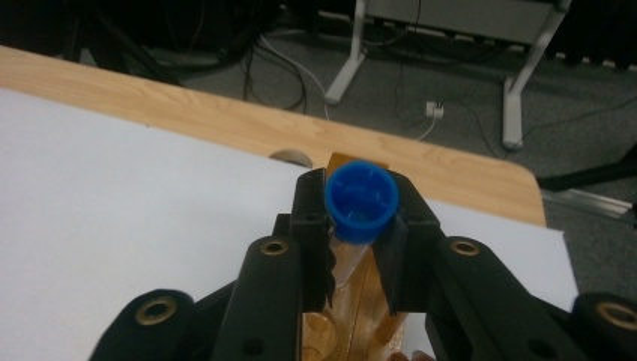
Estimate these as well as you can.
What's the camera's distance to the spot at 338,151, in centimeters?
35.4 cm

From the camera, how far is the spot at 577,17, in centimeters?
156.2 cm

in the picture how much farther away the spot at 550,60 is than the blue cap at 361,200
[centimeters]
163.0 cm

